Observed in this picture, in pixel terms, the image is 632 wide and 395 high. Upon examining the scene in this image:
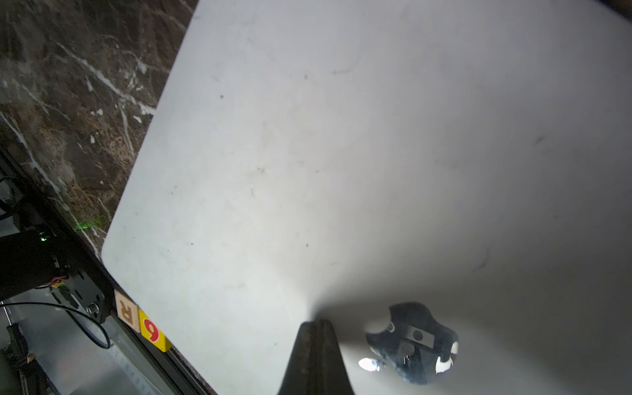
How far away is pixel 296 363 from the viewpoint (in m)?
0.07

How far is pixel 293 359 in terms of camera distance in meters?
0.07

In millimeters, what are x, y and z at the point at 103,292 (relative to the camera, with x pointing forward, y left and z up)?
(250, 238, -94)

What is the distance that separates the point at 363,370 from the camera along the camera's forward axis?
4.11 inches

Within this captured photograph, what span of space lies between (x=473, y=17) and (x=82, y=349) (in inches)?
22.04

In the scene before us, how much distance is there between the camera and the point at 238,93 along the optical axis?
0.09m

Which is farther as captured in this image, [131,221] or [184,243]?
[131,221]

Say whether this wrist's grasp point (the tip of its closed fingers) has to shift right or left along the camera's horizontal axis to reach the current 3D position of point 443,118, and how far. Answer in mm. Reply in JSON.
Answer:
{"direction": "right", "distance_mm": 39}

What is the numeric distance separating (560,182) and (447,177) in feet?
0.09

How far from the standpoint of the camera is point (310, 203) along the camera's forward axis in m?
0.09

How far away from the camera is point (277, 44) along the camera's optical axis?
0.08m

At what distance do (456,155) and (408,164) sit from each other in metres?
0.01

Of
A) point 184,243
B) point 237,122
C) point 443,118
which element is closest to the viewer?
point 443,118

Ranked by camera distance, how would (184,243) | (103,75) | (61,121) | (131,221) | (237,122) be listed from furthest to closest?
(61,121), (103,75), (131,221), (184,243), (237,122)

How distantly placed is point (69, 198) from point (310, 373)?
328 millimetres

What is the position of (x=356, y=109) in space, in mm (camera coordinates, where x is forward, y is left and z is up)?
(75, -15, 30)

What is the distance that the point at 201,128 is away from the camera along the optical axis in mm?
104

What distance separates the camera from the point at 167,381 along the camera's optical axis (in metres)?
0.26

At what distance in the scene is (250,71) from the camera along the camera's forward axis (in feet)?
0.28

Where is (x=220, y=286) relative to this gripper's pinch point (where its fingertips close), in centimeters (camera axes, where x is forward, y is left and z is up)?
(1.7, 4.7, 1.1)

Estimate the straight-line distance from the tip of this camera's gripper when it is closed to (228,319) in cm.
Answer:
4.8

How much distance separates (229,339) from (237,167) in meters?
0.08

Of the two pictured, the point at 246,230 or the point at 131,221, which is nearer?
the point at 246,230

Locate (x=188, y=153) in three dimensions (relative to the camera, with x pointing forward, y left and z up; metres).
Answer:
(0.111, 0.062, 0.023)

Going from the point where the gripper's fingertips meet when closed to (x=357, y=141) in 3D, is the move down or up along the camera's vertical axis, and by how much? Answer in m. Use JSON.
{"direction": "up", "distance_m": 0.071}

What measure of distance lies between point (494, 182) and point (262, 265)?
9.2cm

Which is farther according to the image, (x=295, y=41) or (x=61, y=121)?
(x=61, y=121)
